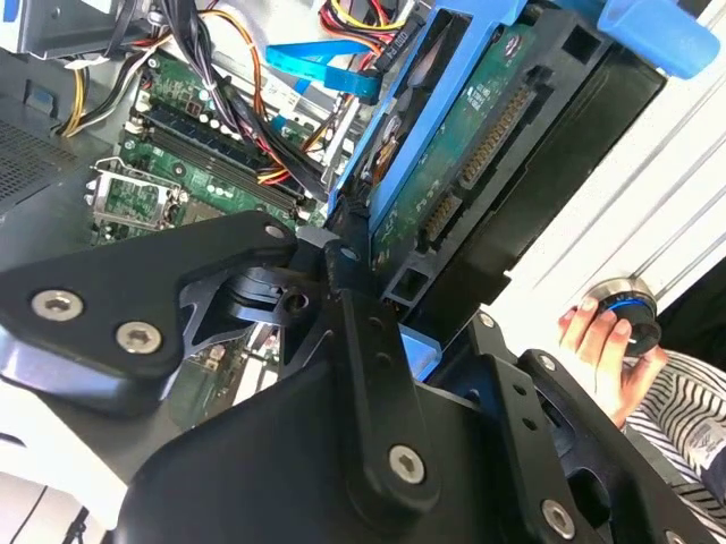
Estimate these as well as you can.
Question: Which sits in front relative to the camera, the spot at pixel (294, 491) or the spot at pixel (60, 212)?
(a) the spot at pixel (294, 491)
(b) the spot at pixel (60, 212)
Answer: a

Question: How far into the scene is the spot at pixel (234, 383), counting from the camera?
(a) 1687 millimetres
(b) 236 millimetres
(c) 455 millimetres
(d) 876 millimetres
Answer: c

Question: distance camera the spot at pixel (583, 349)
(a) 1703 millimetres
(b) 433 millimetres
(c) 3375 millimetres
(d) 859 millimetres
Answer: b

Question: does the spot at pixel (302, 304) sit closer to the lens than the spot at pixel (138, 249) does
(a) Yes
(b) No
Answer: b

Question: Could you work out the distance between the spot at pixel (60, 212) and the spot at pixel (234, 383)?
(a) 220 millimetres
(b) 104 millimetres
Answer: a

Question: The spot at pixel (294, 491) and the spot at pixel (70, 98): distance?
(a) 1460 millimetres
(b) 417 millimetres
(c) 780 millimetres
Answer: b

